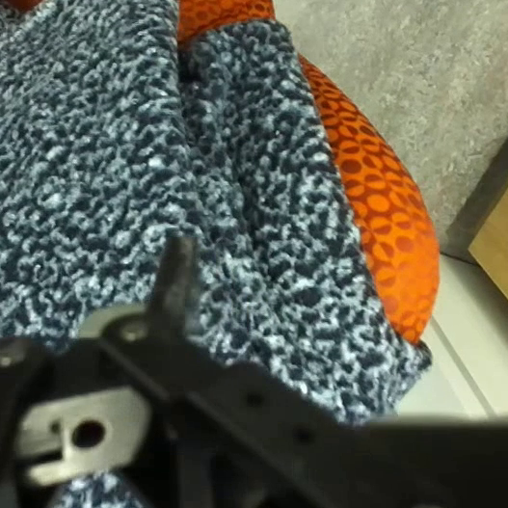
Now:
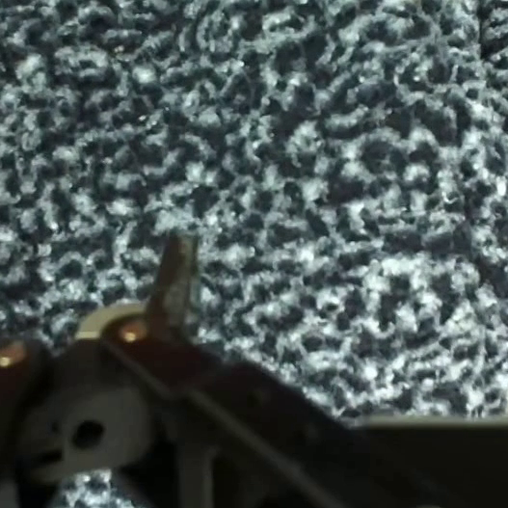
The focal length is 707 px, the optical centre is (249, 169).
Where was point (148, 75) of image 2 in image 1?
hidden
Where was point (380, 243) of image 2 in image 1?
hidden
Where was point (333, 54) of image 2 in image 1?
hidden
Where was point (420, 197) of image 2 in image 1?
hidden
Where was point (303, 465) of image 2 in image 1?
on the gripper
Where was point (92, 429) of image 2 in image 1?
on the gripper
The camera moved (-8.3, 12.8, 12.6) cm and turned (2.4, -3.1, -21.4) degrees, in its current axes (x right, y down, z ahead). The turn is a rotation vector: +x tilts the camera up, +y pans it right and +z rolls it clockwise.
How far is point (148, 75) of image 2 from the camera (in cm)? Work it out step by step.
In image 1: hidden, so can't triangulate
Depth ≈ 25.5 cm
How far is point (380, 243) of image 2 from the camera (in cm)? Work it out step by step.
In image 1: hidden, so can't triangulate
Depth ≈ 22.6 cm
